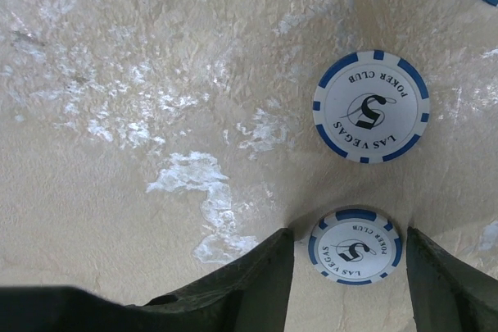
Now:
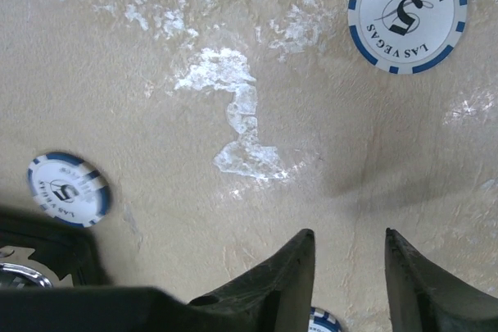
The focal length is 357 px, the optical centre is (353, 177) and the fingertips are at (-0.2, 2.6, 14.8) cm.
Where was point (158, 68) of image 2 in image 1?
[127, 175]
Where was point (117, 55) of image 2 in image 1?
[83, 166]
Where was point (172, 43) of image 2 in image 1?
[139, 151]
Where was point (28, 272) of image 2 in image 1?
out of view
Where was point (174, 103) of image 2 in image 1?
[146, 205]
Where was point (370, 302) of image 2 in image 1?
out of view
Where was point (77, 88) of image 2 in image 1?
[43, 200]
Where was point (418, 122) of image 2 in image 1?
[394, 202]
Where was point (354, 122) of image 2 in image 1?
[330, 208]
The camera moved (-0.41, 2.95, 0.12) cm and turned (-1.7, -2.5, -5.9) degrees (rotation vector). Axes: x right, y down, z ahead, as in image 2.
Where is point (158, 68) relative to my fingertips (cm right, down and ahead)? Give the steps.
Same point in image 1: (127, 175)
Lens distortion: small
Without the rotation = (127, 175) rotated by (1.7, 2.5, 5.9) degrees = (150, 143)
Disparity in y = 143 − 68 = 75 px
Pixels from centre = 143 − 177 = -34 px
Depth = (focal length × move down − pixels from centre × move ahead) ÷ disparity = (357 × 2.95 − (-34) × 0.12) ÷ 75 = (1053.15 − (-4.08)) ÷ 75 = 1057.23 ÷ 75 = 14.1 cm
Right of the camera ≈ -7.9 cm
Down from the camera ≈ -4.3 cm
Offset = (right, down, depth) − fingertips = (-7.9, -4.3, 14.1) − (-0.2, 2.6, 14.8) = (-7.7, -6.9, -0.7) cm
Between the fingers? no
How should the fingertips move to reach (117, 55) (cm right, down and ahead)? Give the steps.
Same point in image 1: (83, 166)
Lens distortion: small
Without the rotation = (83, 166) rotated by (1.7, 2.5, 5.9) degrees = (109, 130)
Disparity in y = 130 − 55 = 75 px
Pixels from centre = 130 − 177 = -47 px
Depth = (focal length × move down − pixels from centre × move ahead) ÷ disparity = (357 × 2.95 − (-47) × 0.12) ÷ 75 = (1053.15 − (-5.64)) ÷ 75 = 1058.79 ÷ 75 = 14.1 cm
Right of the camera ≈ -9.5 cm
Down from the camera ≈ -4.9 cm
Offset = (right, down, depth) − fingertips = (-9.5, -4.9, 14.1) − (-0.2, 2.6, 14.8) = (-9.3, -7.5, -0.7) cm
Between the fingers? no
